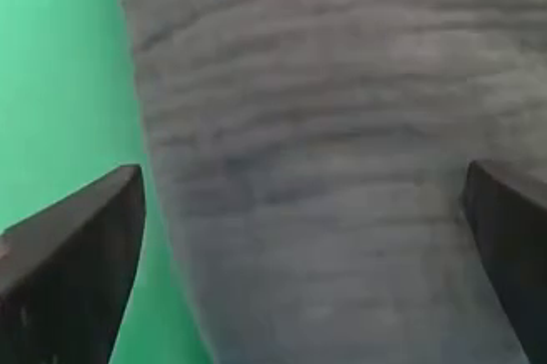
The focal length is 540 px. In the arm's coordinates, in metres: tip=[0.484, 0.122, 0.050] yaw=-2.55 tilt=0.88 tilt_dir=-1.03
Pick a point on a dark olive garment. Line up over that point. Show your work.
Dark olive garment: at (387, 107)
Going straight down, the gripper lands at: (302, 195)
Gap right in the picture: about 0.017 m
Gap up in the picture: about 0.016 m
Picture right, in the arm's axes = (cos(yaw), sin(yaw)) = (cos(-2.55), sin(-2.55)) = (-0.830, -0.558)
Picture up, in the arm's axes = (-sin(yaw), cos(yaw)) = (0.558, -0.830)
Move = gap right * picture right + gap up * picture up = 0.017 * (-0.830, -0.558) + 0.016 * (0.558, -0.830) = (-0.005, -0.023) m
New position = tip + move = (0.484, 0.122) + (-0.005, -0.023) = (0.479, 0.099) m
Length of the move = sqrt((-0.005)^2 + (-0.023)^2) = 0.024 m
Lined up already (within 0.02 m)? 0.024 >= 0.02, so no
